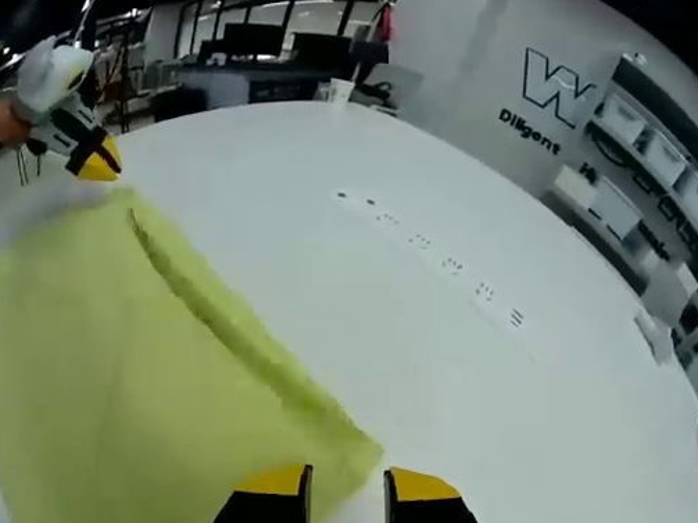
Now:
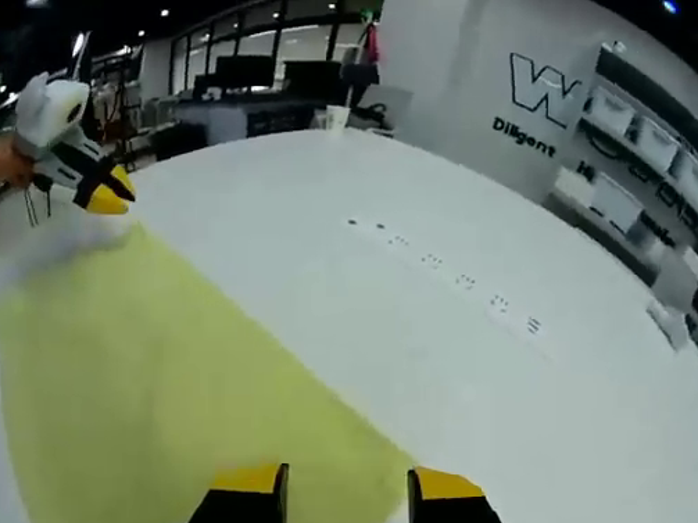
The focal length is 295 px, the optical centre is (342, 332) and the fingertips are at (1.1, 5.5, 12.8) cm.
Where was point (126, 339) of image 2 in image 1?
[108, 305]
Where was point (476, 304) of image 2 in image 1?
[462, 291]
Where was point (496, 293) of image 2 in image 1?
[482, 281]
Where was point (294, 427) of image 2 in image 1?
[268, 411]
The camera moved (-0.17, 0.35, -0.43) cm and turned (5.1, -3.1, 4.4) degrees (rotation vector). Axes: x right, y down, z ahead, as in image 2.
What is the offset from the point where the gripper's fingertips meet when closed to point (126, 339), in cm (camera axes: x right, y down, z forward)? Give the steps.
In image 1: (108, 305)
Lens distortion: too large to triangulate
Depth ≈ 17.7 cm
Right of the camera ≈ -16.1 cm
Down from the camera ≈ 0.5 cm
Offset = (right, down, depth) - fingertips = (-16.1, 0.5, 17.7) - (1.1, 5.5, 12.8) = (-17.2, -5.0, 4.9) cm
Would closing now pinch that exact spot? no
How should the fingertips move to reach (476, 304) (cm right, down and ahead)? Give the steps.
In image 1: (462, 291)
Lens distortion: small
Corrected for the turn = (462, 291) rotated by (-5.1, 3.1, -4.4) degrees = (477, 307)
Parallax in y = 307 - 304 = 3 px, too small to triangulate
Depth ≈ 26.1 cm
Right of the camera ≈ 12.8 cm
Down from the camera ≈ -2.7 cm
Offset = (right, down, depth) - fingertips = (12.8, -2.7, 26.1) - (1.1, 5.5, 12.8) = (11.7, -8.2, 13.3) cm
Would closing now pinch that exact spot? no
